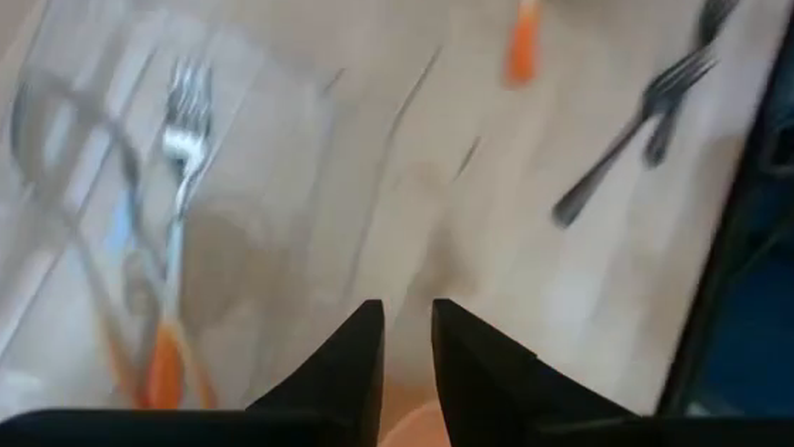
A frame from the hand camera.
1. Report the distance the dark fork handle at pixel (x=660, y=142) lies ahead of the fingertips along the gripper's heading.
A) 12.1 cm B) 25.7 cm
B
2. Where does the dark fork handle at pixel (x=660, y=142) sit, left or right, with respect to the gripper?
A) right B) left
A
